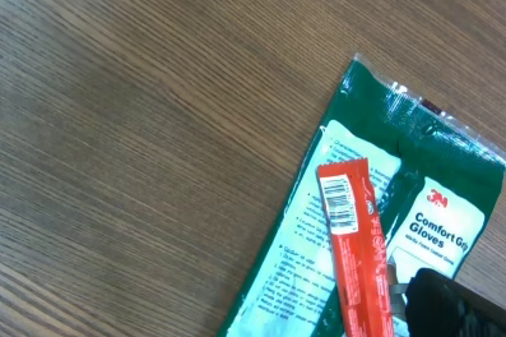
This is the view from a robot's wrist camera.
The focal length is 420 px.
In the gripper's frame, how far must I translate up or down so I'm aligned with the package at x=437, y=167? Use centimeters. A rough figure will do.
Down 5 centimeters

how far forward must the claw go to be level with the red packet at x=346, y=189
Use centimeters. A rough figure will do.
Around 13 centimeters

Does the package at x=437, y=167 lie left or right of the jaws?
Right

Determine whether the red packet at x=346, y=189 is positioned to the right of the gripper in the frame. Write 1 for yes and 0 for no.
1

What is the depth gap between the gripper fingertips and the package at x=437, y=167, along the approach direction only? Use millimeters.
Around 158 millimeters

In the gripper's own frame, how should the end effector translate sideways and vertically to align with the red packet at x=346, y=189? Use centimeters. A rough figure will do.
Right 9 centimeters, down 6 centimeters

